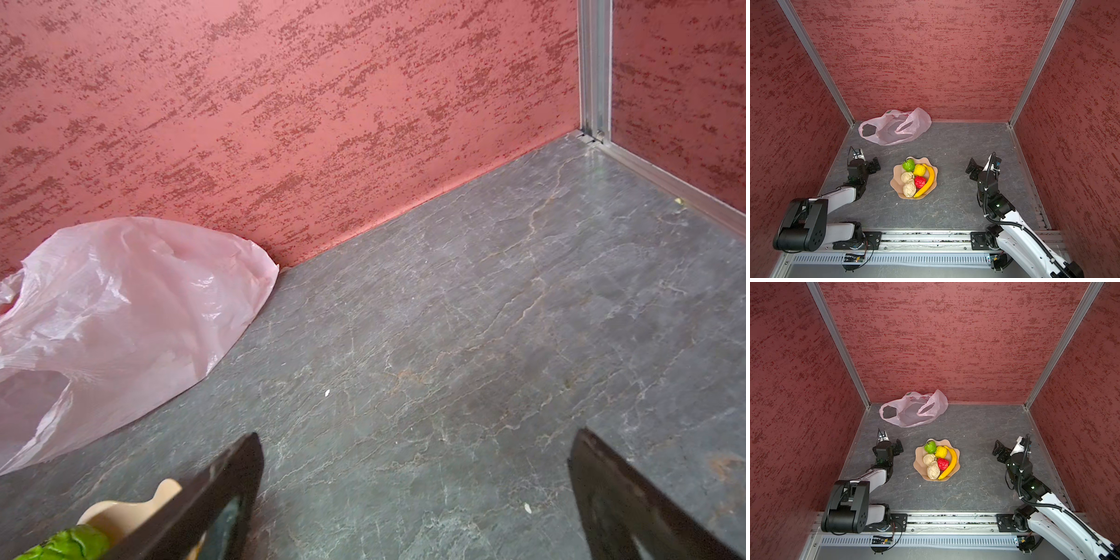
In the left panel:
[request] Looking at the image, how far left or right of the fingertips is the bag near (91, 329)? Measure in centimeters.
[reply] 33.4 centimeters to the left
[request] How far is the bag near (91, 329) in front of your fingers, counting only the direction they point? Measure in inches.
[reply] Approximately 8.3 inches
